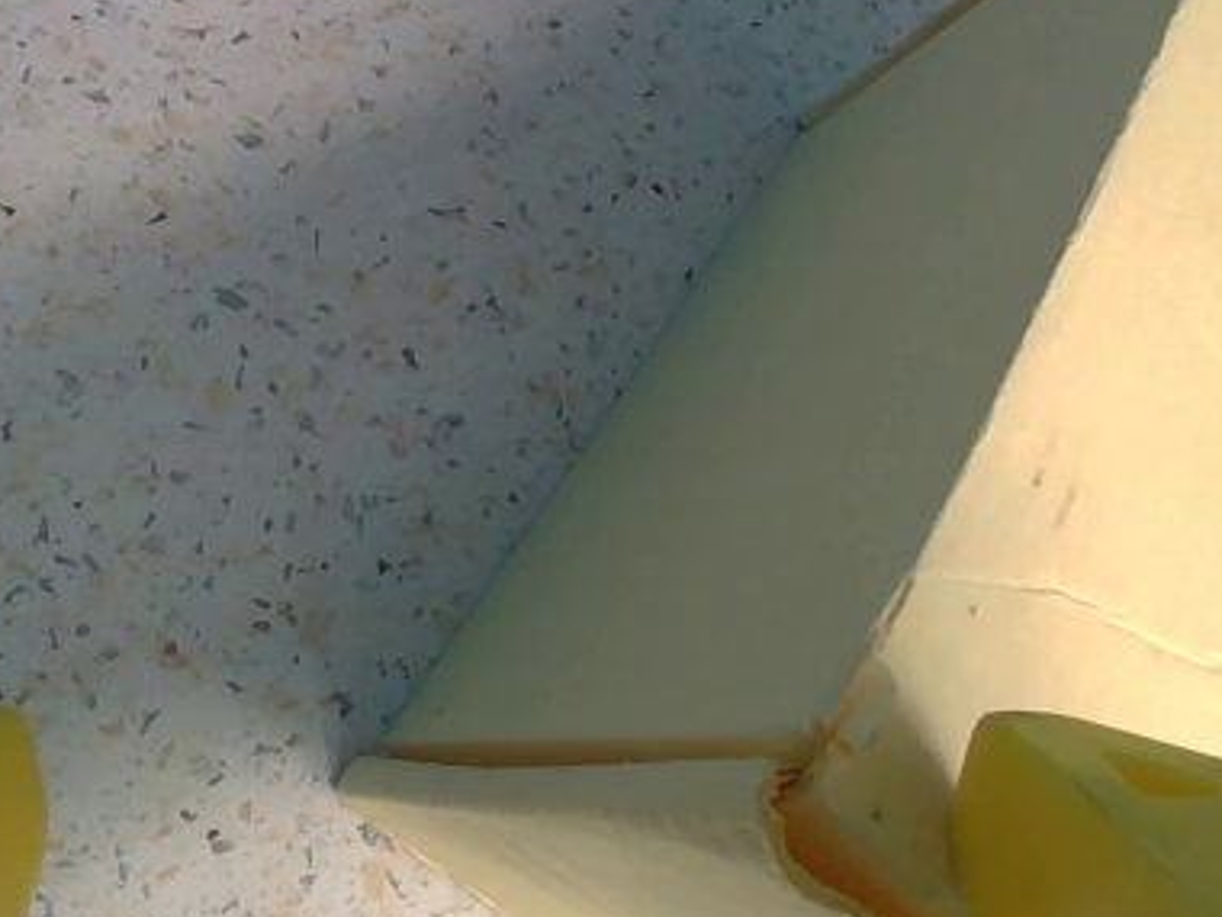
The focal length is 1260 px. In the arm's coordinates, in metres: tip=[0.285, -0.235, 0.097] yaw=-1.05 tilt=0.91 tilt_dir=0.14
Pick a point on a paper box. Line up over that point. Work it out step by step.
Paper box: pixel (1004, 423)
Spot straight below the gripper: (221, 771)
Offset right in the image ~ 0.041 m
Offset up in the image ~ 0.029 m
Image right, in the arm's axes = (cos(yaw), sin(yaw)) = (cos(-1.05), sin(-1.05)) = (0.498, -0.867)
Image up, in the arm's axes = (-sin(yaw), cos(yaw)) = (0.867, 0.498)
Move = offset right * image right + offset up * image up = 0.041 * (0.498, -0.867) + 0.029 * (0.867, 0.498) = (0.046, -0.021) m
Target = tip + move = (0.285, -0.235) + (0.046, -0.021) = (0.331, -0.256) m
Distance to move = sqrt(0.046**2 + (-0.021)**2) = 0.051 m
Lined up before the move (within 0.02 m)? 0.051 >= 0.02, so no
